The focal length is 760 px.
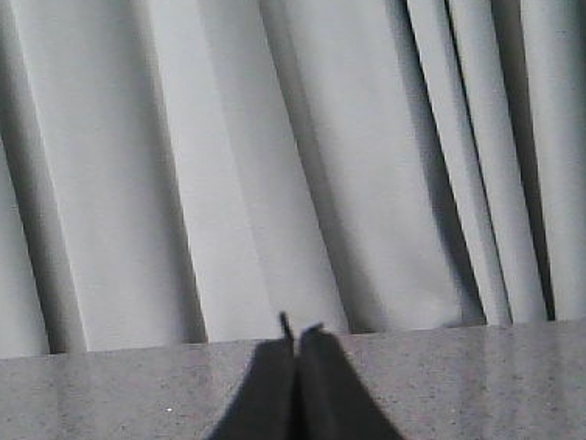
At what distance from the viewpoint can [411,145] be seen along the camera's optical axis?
65.3 centimetres

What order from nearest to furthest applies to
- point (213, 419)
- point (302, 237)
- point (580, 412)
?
point (580, 412), point (213, 419), point (302, 237)

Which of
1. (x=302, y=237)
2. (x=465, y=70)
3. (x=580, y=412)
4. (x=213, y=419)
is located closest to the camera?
(x=580, y=412)

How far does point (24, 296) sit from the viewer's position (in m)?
0.737

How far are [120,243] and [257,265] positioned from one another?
0.134 metres

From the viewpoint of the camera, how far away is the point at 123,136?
701mm

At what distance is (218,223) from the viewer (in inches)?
26.74

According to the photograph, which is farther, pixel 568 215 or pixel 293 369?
pixel 568 215

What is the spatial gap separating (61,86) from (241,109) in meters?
0.173

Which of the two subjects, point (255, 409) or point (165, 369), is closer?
point (255, 409)

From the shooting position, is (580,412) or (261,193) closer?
(580,412)

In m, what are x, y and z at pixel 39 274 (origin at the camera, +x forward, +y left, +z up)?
(0.754, 0.248, -0.053)

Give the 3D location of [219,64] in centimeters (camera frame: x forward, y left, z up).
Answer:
(64.4, 6.2, 13.3)

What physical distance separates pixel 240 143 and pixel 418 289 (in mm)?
208

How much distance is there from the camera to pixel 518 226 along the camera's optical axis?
63.3cm

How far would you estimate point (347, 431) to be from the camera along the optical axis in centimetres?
8.6

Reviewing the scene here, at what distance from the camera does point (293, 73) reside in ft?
2.211

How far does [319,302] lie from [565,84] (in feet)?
0.903

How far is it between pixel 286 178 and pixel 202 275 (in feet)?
0.399

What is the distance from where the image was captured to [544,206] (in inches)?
24.74

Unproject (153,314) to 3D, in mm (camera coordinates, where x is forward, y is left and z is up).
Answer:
(716, 130, -88)

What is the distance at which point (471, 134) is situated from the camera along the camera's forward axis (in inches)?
24.89
